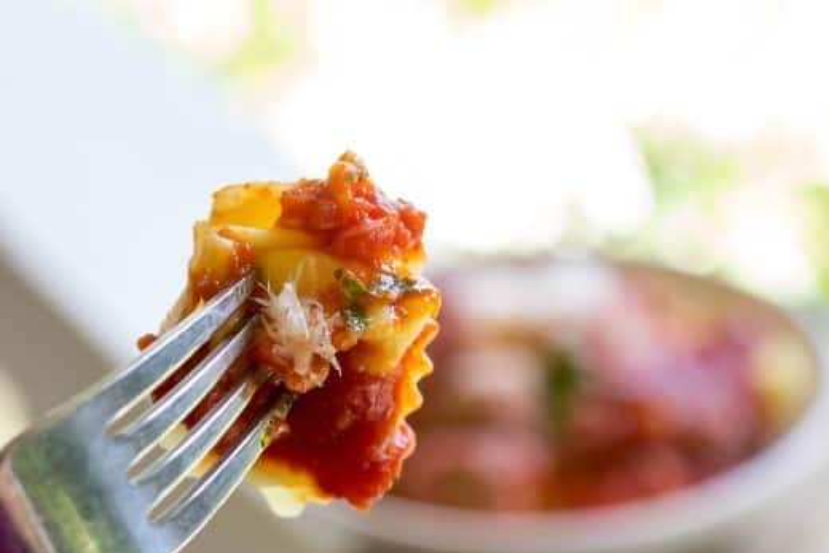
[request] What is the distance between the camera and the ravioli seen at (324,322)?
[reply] 36.3 centimeters
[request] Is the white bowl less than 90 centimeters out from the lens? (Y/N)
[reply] Y
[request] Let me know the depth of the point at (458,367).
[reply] 72.2 centimeters
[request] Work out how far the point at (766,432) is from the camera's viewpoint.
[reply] 72.2 centimeters
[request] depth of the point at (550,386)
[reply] 71.2 centimeters
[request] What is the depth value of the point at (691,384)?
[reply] 72.0 centimeters
